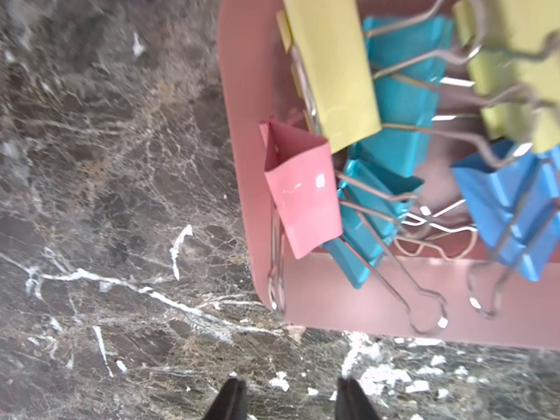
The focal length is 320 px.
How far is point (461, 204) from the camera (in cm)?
14.8
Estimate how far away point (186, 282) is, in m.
0.207
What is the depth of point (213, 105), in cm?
15.3
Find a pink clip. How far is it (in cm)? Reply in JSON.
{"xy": [299, 172], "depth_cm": 12.0}
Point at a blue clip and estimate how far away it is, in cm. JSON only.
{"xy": [523, 184], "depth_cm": 12.5}
